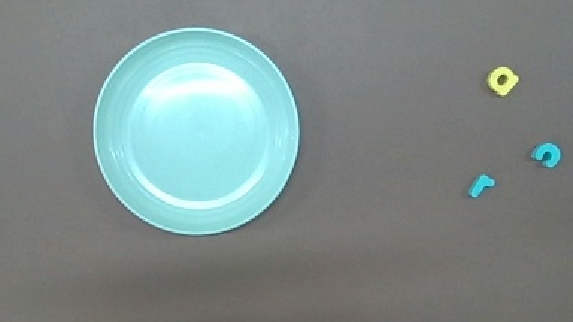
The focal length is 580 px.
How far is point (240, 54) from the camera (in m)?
0.553
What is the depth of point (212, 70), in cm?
56.5
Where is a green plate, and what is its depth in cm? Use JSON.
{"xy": [196, 112], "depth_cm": 57.1}
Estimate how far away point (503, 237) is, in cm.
59.2
